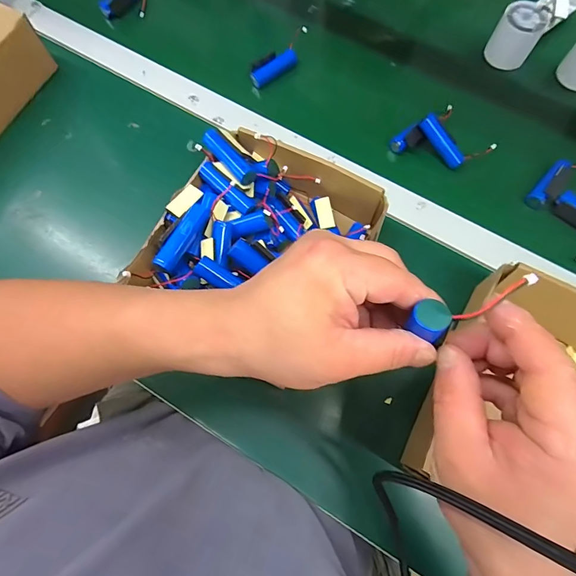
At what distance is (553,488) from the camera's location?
14.2 cm

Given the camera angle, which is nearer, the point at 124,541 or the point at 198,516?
the point at 124,541

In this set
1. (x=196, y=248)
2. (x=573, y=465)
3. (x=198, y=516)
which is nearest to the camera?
(x=573, y=465)

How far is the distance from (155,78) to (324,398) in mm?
444

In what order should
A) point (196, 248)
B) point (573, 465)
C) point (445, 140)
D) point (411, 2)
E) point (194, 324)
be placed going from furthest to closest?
point (411, 2) > point (445, 140) > point (196, 248) > point (194, 324) > point (573, 465)

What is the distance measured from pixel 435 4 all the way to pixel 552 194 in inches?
24.89

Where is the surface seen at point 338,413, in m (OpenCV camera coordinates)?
(0.049, 0.122, 0.360)

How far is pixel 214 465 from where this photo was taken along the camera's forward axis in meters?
0.300

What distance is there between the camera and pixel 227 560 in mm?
229

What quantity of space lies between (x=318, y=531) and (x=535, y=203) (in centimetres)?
40.7

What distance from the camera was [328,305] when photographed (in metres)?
0.172

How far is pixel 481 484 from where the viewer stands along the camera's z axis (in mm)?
159

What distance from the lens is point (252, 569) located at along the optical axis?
234 millimetres

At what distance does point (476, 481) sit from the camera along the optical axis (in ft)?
0.528

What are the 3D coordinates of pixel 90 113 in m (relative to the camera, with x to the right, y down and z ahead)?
(-0.250, -0.220, 0.468)

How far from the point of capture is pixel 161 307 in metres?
0.211

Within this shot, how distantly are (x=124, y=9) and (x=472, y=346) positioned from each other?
0.613 m

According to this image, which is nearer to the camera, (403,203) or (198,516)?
(198,516)

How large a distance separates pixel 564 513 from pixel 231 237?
0.284 m

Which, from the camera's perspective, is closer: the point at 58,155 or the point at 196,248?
the point at 196,248

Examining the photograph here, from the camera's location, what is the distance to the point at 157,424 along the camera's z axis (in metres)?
0.326

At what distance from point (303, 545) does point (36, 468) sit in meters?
0.187

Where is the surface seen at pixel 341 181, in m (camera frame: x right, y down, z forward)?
(0.054, -0.108, 0.373)
